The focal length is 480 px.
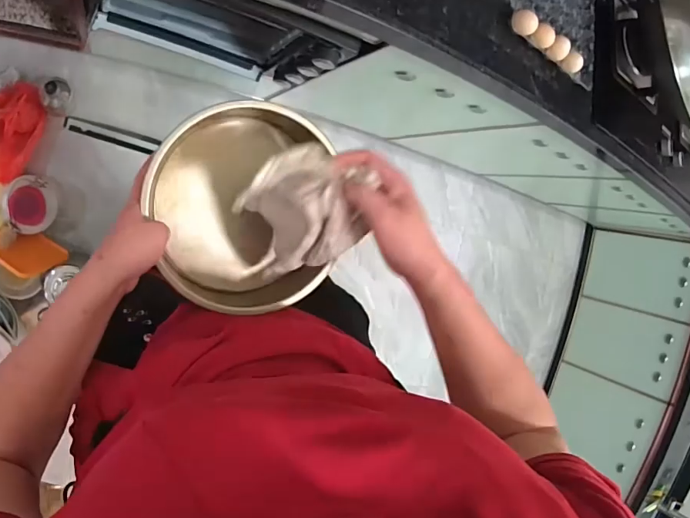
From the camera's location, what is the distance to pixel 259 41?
92.0cm

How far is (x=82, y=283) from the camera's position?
0.364 m

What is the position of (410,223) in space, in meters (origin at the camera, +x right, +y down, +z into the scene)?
(0.057, -0.030, 0.408)

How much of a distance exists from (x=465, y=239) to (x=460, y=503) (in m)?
1.615

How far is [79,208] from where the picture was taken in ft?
3.613

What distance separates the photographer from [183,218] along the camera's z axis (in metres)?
0.506

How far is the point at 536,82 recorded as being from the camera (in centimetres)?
74.8

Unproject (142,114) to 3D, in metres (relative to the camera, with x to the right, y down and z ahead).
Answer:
(-0.553, -0.403, 1.189)

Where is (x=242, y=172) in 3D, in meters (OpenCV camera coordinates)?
(-0.113, -0.097, 0.515)

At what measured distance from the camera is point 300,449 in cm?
21.6

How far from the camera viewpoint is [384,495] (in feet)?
0.662

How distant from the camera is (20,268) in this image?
35.90 inches

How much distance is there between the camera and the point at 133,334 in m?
0.453
